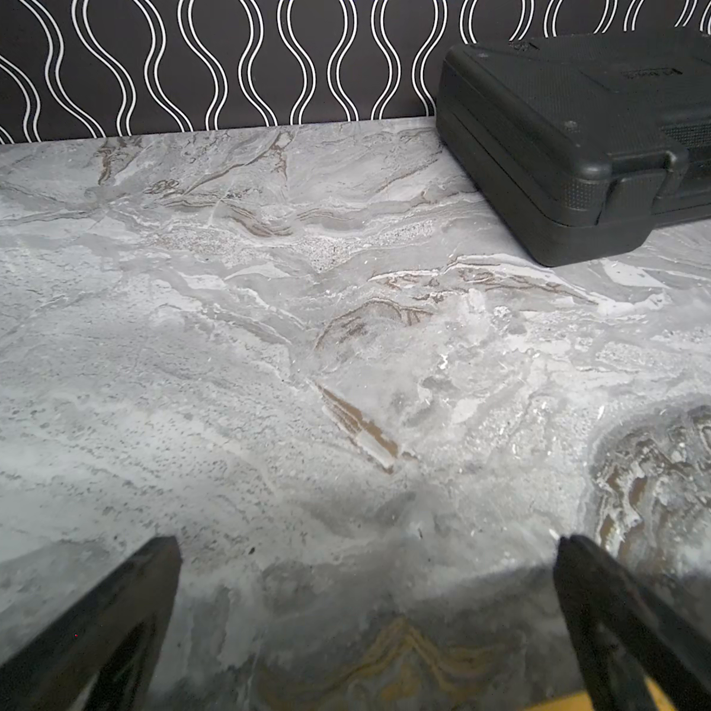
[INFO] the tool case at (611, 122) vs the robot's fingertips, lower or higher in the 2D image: higher
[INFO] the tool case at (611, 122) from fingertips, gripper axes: 13.2 centimetres to the right, 8.8 centimetres up, 18.3 centimetres forward
